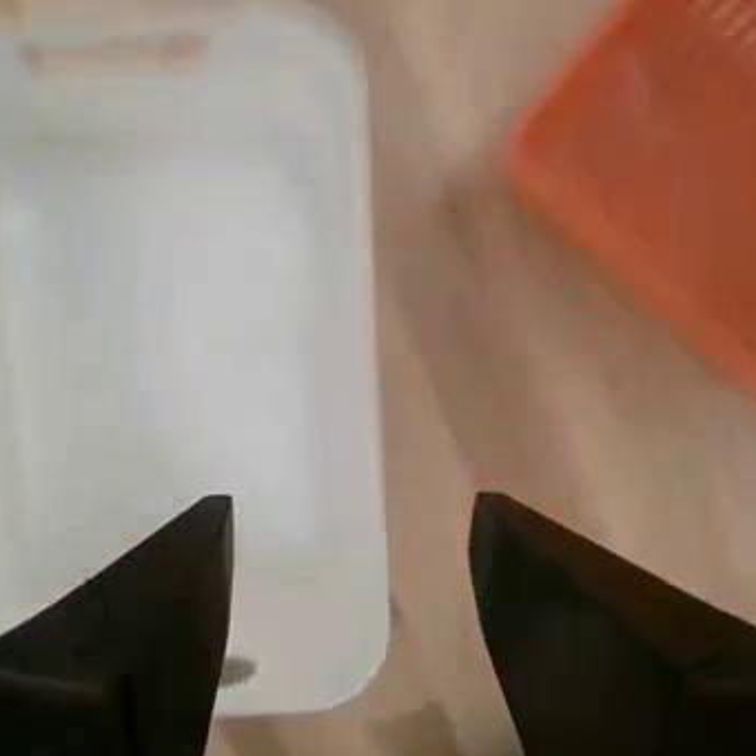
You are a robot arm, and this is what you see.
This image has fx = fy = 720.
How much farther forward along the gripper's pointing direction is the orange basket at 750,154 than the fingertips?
7.3 inches
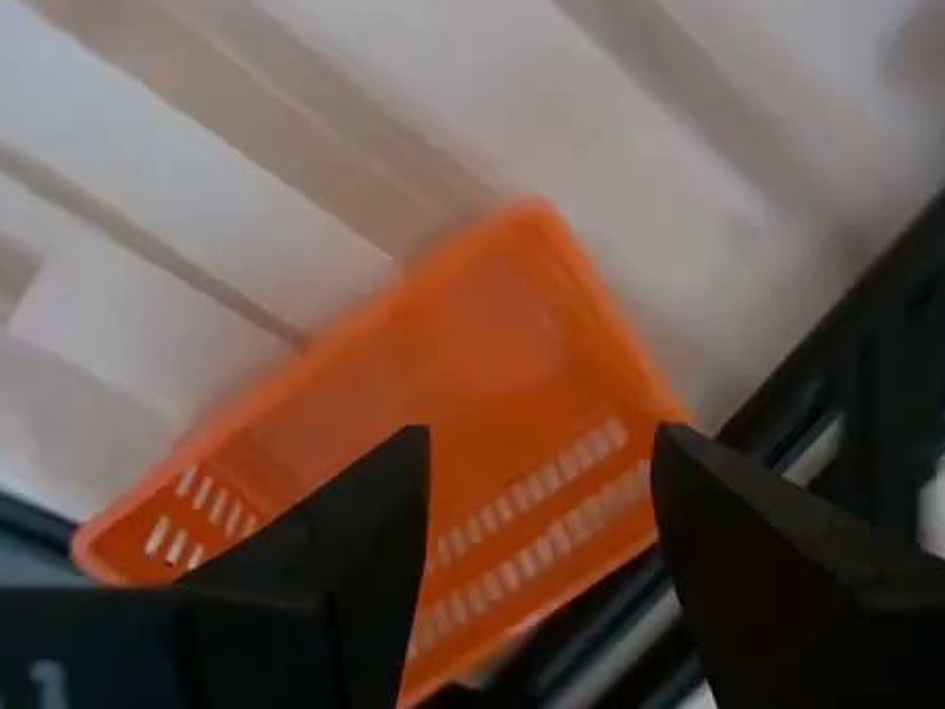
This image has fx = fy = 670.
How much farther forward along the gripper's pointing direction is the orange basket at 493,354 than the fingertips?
5.2 inches
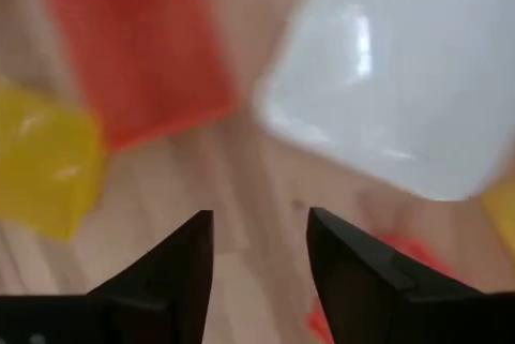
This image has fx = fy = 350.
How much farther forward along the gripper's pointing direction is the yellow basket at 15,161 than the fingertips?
8.8 inches
